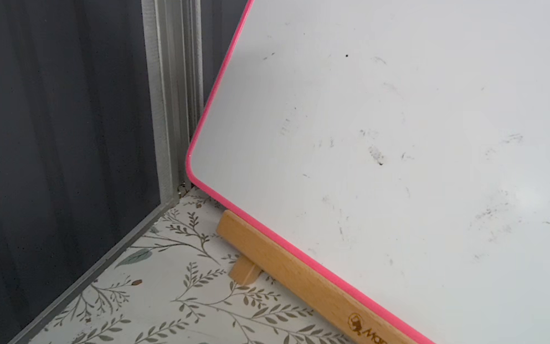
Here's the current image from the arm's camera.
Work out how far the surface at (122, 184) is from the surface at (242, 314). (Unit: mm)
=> 190 millimetres.
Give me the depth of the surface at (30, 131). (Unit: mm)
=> 289 millimetres.
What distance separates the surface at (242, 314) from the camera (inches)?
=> 11.4 inches.
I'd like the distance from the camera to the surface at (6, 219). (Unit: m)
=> 0.280 metres.
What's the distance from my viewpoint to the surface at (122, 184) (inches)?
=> 15.5 inches.
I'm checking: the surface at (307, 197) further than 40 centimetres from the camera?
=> Nope.
